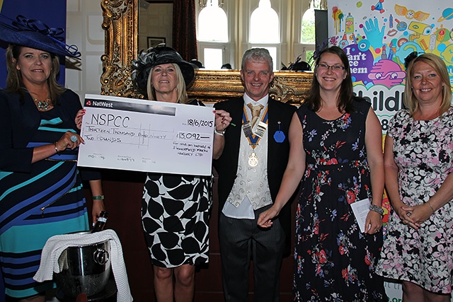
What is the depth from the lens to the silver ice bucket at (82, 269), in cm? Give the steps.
Edge pixels: (87, 244), (87, 297)
True span across the line of sight ≈ 22.7 cm
Apparent span = 297 - 244 = 53 px
Focal length ≈ 380 px
Depth = focal length · true span / apparent span = 380 · 22.7 / 53 = 162.8 cm
